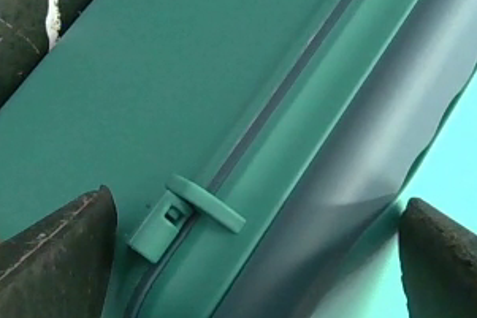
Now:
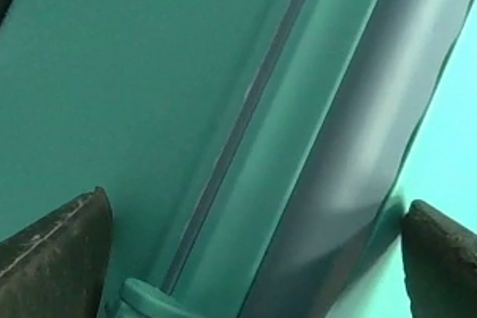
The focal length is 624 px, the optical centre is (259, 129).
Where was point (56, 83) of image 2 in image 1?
[140, 61]
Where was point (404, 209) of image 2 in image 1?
moved
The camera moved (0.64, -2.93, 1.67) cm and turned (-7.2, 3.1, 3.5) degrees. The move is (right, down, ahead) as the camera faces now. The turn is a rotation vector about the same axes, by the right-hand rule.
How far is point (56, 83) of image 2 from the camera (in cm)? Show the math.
Match in image 1: (140, 61)
Lens distortion: small
With the camera's turn undone = (140, 61) rotated by (7.2, -3.1, -3.5) degrees = (95, -12)
Parallax in y = -12 - 83 = -95 px
Pixels from centre = -12 - 129 = -141 px
Depth = (focal length * move down - pixels from centre * move ahead) / parallax = (624 * (-2.93) - (-141) * 1.67) / (-95) = (-1828.32 - (-235.47)) / (-95) = -1592.85 / (-95) = 16.8 cm
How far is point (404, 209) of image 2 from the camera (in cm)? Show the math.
Match in image 1: it moved, so can't triangulate
Depth: about 14.3 cm
